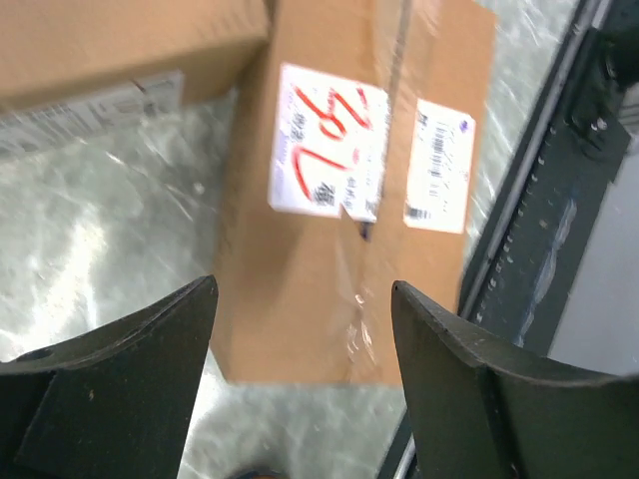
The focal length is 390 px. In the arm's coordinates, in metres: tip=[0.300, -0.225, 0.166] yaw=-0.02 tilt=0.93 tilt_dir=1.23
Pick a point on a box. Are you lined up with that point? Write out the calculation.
Box: pixel (310, 259)
Going straight down, the gripper lands at: (261, 272)
Offset right in the image ≈ 0.027 m
Offset up in the image ≈ 0.007 m
Image right, in the arm's axes = (cos(yaw), sin(yaw)) = (cos(-0.02), sin(-0.02)) = (1.000, -0.020)
Image up, in the arm's axes = (-sin(yaw), cos(yaw)) = (0.020, 1.000)
Move = offset right × image right + offset up × image up = 0.027 × (1.000, -0.020) + 0.007 × (0.020, 1.000) = (0.027, 0.006) m
Goal = tip + move = (0.300, -0.225) + (0.027, 0.006) = (0.327, -0.219) m
Length of the move = √(0.027² + 0.006²) = 0.028 m
Lined up (within 0.02 m)? 0.028 ≥ 0.02, so no
